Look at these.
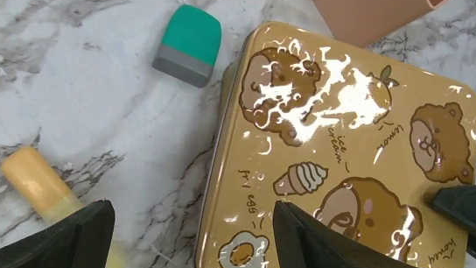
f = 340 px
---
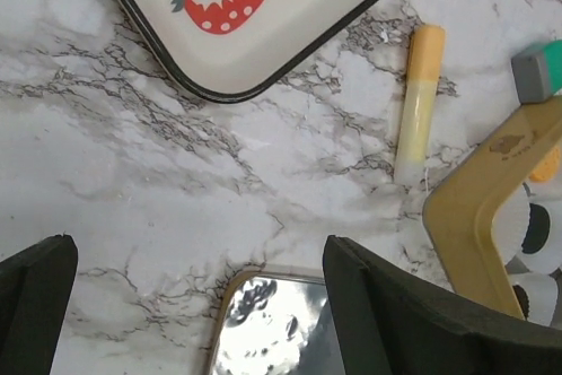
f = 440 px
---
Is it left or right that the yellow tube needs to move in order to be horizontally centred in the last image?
left
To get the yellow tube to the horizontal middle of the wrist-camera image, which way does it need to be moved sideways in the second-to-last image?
right
